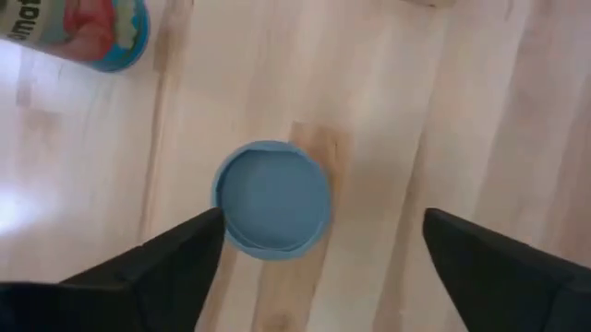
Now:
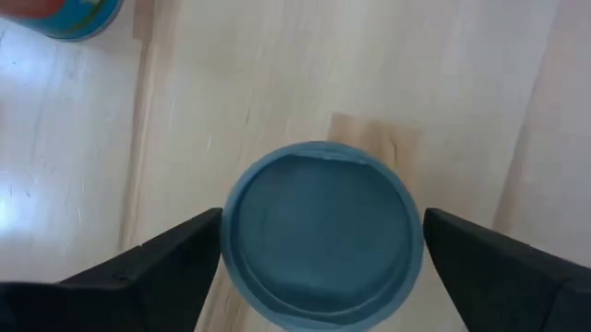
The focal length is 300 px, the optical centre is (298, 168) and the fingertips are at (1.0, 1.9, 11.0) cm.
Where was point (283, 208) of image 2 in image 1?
[251, 185]
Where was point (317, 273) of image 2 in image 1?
[274, 225]
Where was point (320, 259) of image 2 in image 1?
[275, 217]
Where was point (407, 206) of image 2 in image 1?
[327, 181]
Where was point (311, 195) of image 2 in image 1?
[269, 176]
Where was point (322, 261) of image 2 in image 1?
[277, 219]
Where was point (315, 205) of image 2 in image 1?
[271, 182]
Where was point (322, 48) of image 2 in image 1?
[286, 74]
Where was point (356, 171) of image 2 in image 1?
[291, 159]
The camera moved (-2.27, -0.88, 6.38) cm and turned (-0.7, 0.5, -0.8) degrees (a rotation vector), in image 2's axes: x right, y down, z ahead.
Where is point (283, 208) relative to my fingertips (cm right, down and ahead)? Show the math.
In image 1: (251, 185)
Lens distortion: small
Corrected for the turn = (251, 185) rotated by (0.7, -0.5, 0.8) degrees = (248, 181)
Shift in x = 248 − 283 = -35 px
Pixels from centre = 248 − 298 = -50 px
Depth = (focal length × move right − pixels from centre × move ahead) / shift = (300 × (-2.27) − (-50) × 6.38) / (-35) = (-681 − (-319)) / (-35) = -362 / (-35) = 10.3 cm
Right of the camera = (x − centre x) × depth / focal length = (283 − 298) × 10.3 / 300 = -0.5 cm
Down from the camera = (y − centre y) × depth / focal length = (208 − 168) × 10.3 / 300 = 1.4 cm
Offset = (right, down, depth) − fingertips = (-0.5, 1.4, 10.3) − (1.0, 1.9, 11.0) = (-1.5, -0.5, -0.7) cm
Would the fingertips close on that exact spot? yes
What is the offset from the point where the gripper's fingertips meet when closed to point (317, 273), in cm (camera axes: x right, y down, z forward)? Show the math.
In image 1: (274, 225)
Lens distortion: small
Corrected for the turn = (274, 225) rotated by (0.7, -0.5, 0.8) degrees = (271, 221)
Shift in y = 221 − 273 = -52 px
Pixels from centre = 221 − 168 = 53 px
Depth = (focal length × move down − pixels from centre × move ahead) / shift = (300 × (-0.88) − 53 × 6.38) / (-52) = (-264 − 338.14) / (-52) = -602.14 / (-52) = 11.6 cm
Right of the camera = (x − centre x) × depth / focal length = (317 − 298) × 11.6 / 300 = 0.7 cm
Down from the camera = (y − centre y) × depth / focal length = (273 − 168) × 11.6 / 300 = 4.1 cm
Offset = (right, down, depth) − fingertips = (0.7, 4.1, 11.6) − (1.0, 1.9, 11.0) = (-0.3, 2.2, 0.6) cm
Would the fingertips close on that exact spot? no
